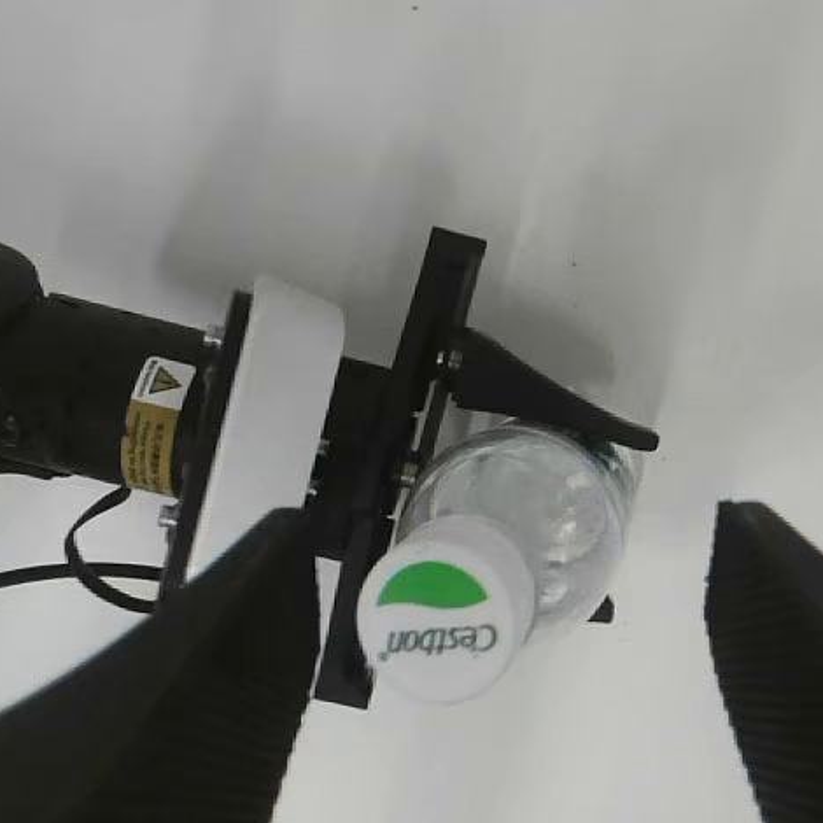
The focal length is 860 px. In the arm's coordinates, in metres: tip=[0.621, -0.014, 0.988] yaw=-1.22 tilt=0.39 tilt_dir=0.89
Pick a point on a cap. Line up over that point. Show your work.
Cap: at (445, 611)
Where the gripper would land: (606, 422)
Gap right in the picture ≈ -0.018 m
Gap up in the picture ≈ -0.016 m
Picture right, in the arm's axes = (cos(yaw), sin(yaw)) = (cos(-1.22), sin(-1.22)) = (0.344, -0.939)
Picture up, in the arm's axes = (-sin(yaw), cos(yaw)) = (0.939, 0.344)
Move = gap right × picture right + gap up × picture up = -0.018 × (0.344, -0.939) + (-0.016) × (0.939, 0.344) = (-0.021, 0.011) m
Goal = tip + move = (0.621, -0.014) + (-0.021, 0.011) = (0.600, -0.003) m
Length of the move = √((-0.021)² + 0.011²) = 0.024 m
Lined up before moving (within 0.02 m)? 0.024 ≥ 0.02, so no
